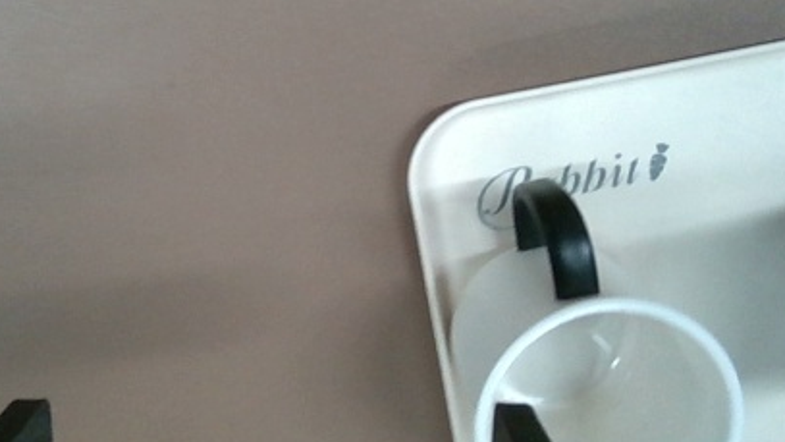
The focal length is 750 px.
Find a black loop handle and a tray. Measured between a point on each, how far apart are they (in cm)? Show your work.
Black loop handle: pixel (546, 211), depth ≈ 27.5 cm
Tray: pixel (704, 166), depth ≈ 33.1 cm
Offset across the image ≈ 8.9 cm
Depth offset = 33.1 - 27.5 = 5.6 cm
Distance = √(offset across the image² + depth offset²) = √(8.9² + 5.6²) = 10.5 cm
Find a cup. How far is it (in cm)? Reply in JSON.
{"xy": [631, 388], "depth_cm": 34.2}
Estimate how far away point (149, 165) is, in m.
0.34
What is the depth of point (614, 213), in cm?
33.6
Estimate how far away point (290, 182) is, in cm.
33.8
